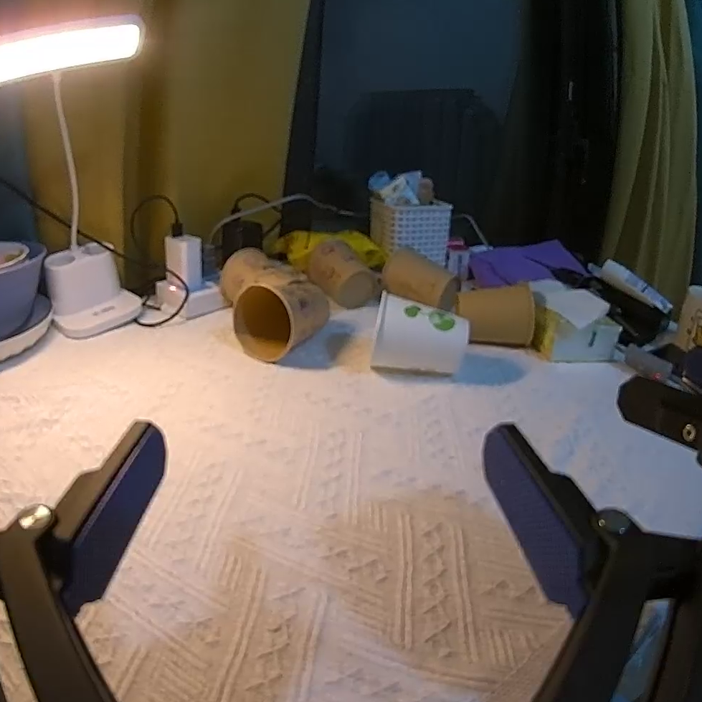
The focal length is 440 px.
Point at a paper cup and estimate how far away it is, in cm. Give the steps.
Position in the image: (417, 338)
Edges: (415, 370), (427, 306)
Size in pixels = sqrt((427 - 415)**2 + (370 - 306)**2) = 65 px
Physical size ~ 5.7 cm
Depth = focal length * physical size / size in pixels = 440 * 5.7 / 65 = 38.6 cm
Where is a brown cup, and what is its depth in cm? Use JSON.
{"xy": [501, 315], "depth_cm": 42.9}
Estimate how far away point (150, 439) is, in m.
0.102
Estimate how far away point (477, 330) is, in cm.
44.1
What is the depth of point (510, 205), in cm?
116.0
